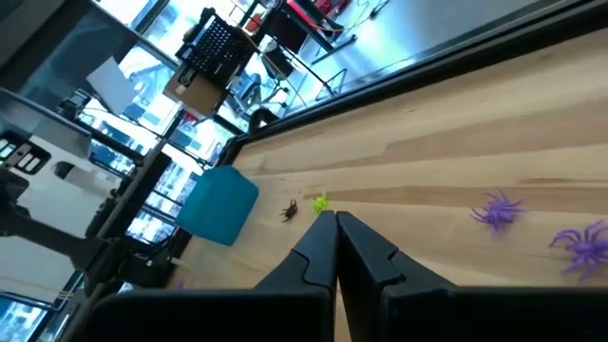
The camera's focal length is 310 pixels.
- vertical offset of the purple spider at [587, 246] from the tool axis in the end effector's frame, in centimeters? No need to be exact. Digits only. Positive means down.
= +4
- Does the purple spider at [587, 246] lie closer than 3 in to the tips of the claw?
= no
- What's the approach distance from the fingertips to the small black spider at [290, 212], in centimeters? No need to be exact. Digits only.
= 27
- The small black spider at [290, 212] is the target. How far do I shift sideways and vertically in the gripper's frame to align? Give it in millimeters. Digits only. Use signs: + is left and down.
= (+39, +141)
